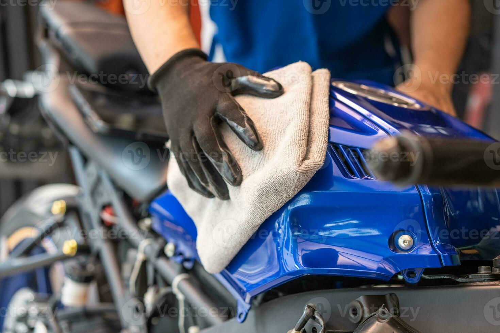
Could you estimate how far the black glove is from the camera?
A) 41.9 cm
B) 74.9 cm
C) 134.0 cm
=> B
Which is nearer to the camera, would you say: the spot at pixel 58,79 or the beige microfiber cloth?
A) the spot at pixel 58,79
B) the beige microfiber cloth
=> B
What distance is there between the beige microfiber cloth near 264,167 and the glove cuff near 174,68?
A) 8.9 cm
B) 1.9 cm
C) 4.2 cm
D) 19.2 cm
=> D
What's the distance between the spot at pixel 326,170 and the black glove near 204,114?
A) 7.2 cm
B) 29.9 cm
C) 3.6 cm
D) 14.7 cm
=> D
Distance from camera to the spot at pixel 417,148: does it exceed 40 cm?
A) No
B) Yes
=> B
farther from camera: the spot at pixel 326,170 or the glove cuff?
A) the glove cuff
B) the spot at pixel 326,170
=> A
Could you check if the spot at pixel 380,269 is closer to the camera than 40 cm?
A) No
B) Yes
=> A
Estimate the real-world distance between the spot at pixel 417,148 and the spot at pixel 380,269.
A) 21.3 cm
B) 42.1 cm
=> A
